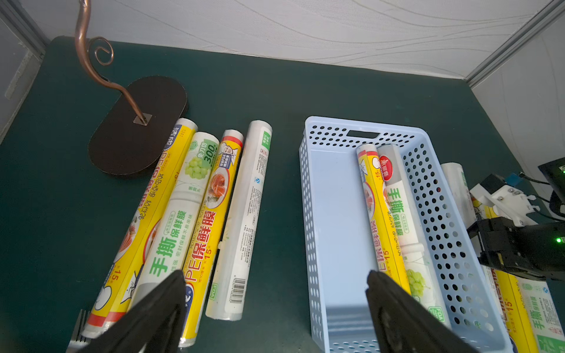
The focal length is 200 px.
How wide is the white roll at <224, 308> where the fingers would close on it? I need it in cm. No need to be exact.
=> 5
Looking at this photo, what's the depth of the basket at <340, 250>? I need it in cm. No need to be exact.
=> 35
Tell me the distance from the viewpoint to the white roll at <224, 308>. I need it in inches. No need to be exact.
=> 10
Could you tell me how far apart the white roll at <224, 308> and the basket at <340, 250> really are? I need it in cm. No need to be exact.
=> 21
